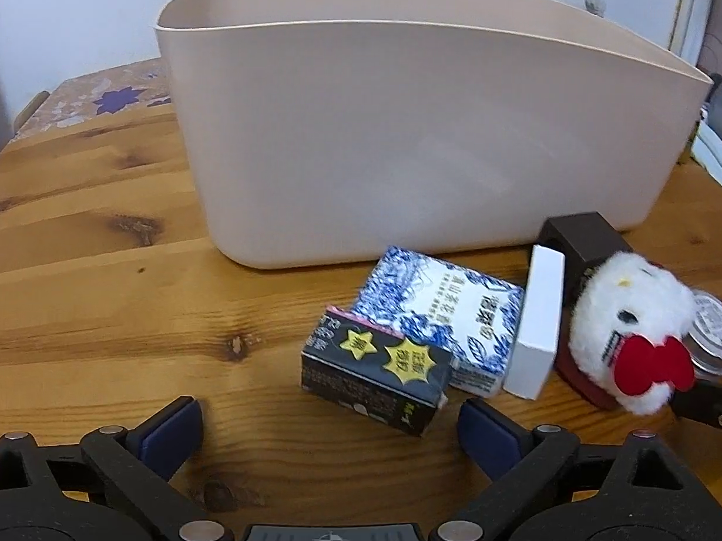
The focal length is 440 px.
true width of the black starred box: 3.3 centimetres
depth reading for the beige bin: 15.6 centimetres
the black starred box depth value: 14.5 centimetres
real length of the black starred box: 5.2 centimetres
